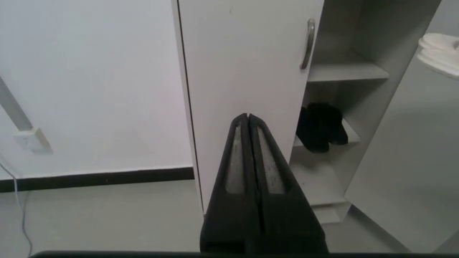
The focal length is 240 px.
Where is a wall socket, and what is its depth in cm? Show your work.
Pixel: (31, 139)
Edges: (19, 144), (44, 137)
Apparent size = √((44 - 19)² + (144 - 137)²) = 26 px
True size ≈ 8.4 cm
Distance = focal length × true size / apparent size = 240 × 8.4 / 26 = 77.5 cm
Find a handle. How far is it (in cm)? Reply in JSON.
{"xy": [311, 22], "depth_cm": 40.4}
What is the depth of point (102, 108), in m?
0.771
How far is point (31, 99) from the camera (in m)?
0.729
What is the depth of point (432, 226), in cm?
57.0
